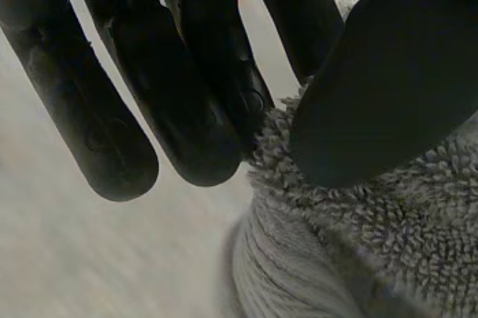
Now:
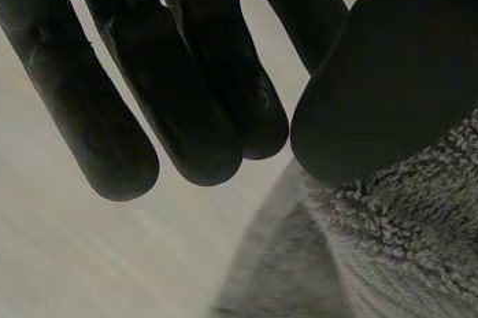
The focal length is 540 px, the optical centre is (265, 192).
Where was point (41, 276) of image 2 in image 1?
out of view
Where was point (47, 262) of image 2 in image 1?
out of view
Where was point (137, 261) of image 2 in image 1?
out of view
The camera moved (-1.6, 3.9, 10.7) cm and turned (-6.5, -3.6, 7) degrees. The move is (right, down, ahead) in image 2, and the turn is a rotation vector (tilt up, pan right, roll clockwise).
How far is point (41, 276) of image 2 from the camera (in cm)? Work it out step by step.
Same point in image 1: out of view, so can't triangulate
Depth by eye ≈ 52.5 cm
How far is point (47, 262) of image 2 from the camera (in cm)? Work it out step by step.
Same point in image 1: out of view, so can't triangulate
Depth by eye ≈ 52.5 cm
